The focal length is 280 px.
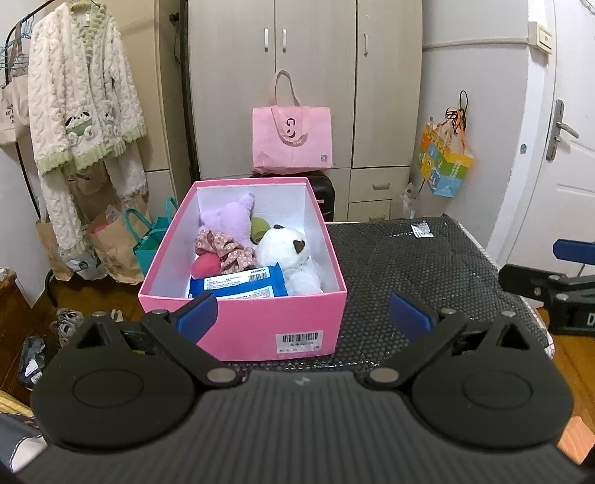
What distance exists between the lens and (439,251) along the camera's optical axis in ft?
1.580

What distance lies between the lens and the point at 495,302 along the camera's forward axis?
36.1 cm

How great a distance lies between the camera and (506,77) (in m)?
0.612

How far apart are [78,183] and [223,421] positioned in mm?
1528

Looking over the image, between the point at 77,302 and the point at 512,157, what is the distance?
201.5cm

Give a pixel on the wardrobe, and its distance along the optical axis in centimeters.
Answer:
[304,75], 101.8 centimeters

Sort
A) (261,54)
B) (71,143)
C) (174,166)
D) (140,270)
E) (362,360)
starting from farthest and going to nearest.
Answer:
(174,166)
(140,270)
(261,54)
(71,143)
(362,360)

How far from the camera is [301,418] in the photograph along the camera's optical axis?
0.043 meters

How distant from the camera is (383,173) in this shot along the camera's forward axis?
4.393 feet

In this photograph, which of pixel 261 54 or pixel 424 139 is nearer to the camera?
pixel 261 54

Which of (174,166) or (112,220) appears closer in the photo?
(112,220)

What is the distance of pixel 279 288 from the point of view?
0.335 metres

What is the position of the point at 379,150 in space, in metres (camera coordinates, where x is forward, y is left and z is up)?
(1.265, -0.378, 0.382)

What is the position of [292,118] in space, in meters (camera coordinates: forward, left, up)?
(1.030, 0.034, 0.435)

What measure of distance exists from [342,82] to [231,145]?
0.545m

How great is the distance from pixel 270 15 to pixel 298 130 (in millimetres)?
508

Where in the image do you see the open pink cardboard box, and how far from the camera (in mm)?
(260, 328), 257 mm

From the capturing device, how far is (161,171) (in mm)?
1207

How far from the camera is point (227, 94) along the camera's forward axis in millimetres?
1001
